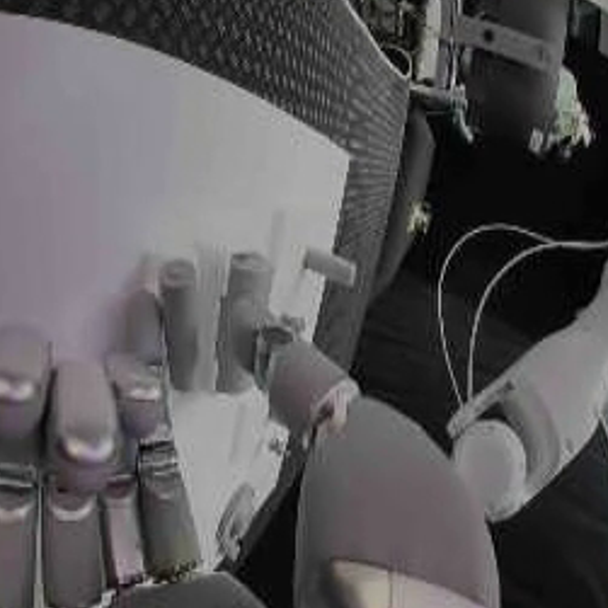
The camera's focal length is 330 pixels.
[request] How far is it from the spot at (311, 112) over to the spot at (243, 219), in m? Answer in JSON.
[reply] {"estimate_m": 0.109}
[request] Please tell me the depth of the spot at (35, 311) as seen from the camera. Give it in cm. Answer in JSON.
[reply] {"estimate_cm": 8.0}
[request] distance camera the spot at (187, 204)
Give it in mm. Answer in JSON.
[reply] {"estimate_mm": 139}
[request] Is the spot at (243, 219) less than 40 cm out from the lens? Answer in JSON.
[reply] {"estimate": true}
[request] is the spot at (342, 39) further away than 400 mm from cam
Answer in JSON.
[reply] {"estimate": false}
